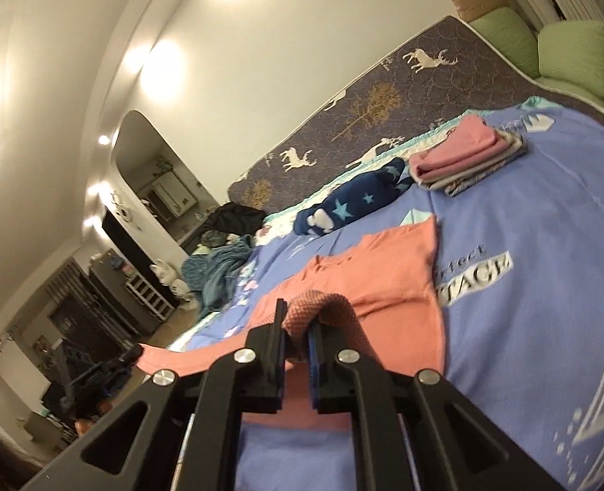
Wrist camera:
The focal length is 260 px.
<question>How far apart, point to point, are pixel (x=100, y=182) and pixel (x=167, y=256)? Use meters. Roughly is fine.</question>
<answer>1.5 metres</answer>
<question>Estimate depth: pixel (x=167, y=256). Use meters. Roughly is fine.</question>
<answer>3.2 metres</answer>
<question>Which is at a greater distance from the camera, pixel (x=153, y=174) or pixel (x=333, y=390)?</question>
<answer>Pixel (x=153, y=174)</answer>
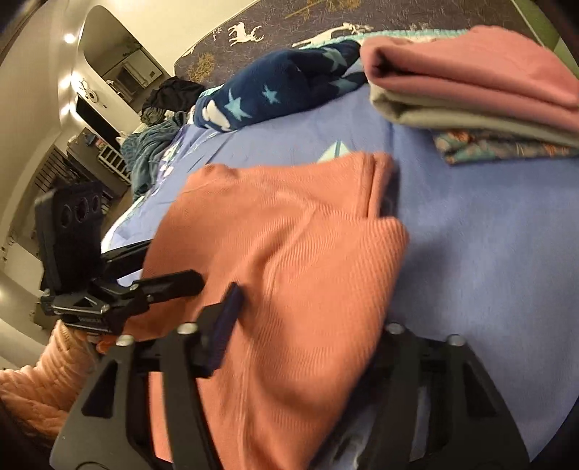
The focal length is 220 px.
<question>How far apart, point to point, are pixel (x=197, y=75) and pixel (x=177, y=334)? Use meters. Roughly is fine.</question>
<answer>1.5 metres</answer>
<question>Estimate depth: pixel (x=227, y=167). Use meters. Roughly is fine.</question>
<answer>0.2 metres</answer>
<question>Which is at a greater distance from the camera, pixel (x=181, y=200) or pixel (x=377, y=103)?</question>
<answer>Pixel (x=181, y=200)</answer>
